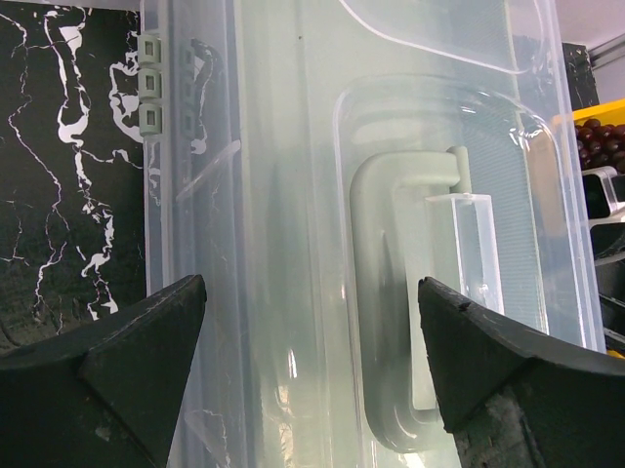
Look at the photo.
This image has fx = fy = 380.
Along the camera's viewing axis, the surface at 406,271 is 0.148 m out.
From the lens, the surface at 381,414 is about 0.136 m away.
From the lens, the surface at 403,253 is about 0.149 m away.
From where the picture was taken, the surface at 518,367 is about 0.076 m away.
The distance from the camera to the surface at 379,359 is 0.139 m.
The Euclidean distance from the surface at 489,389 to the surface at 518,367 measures 0.015 m.
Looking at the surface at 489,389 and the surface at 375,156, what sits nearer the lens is the surface at 489,389.
